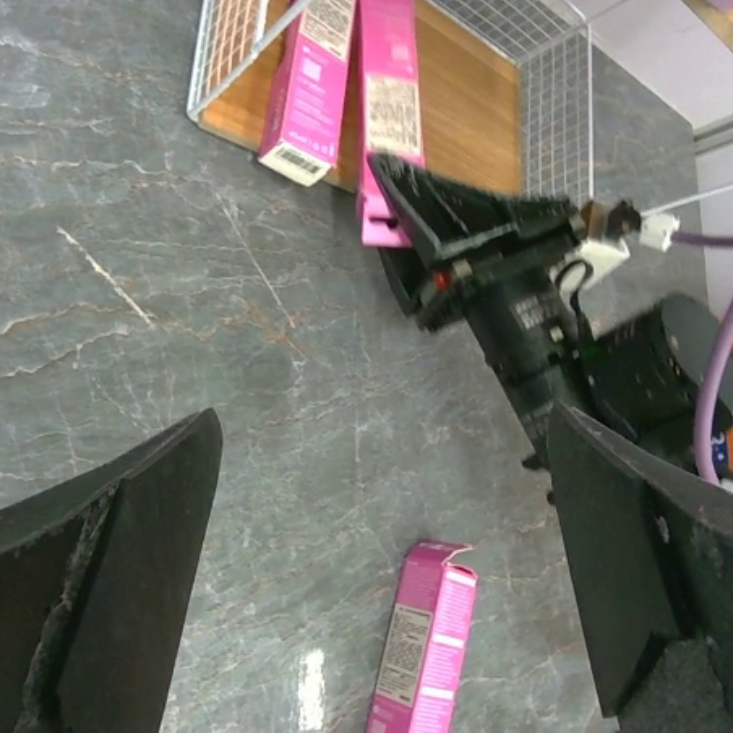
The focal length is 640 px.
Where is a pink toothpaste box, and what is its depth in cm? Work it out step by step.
Location: (430, 628)
Endpoints: (390, 633), (463, 648)
Size in the image = sqrt((463 - 390)^2 + (648 - 633)^2) = 75 px
Real size ≈ 4.7 cm
Depth = focal length * real size / size in the image = 640 * 4.7 / 75 = 40.1 cm
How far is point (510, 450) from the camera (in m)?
0.516
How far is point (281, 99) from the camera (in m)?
0.369
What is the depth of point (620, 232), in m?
0.404
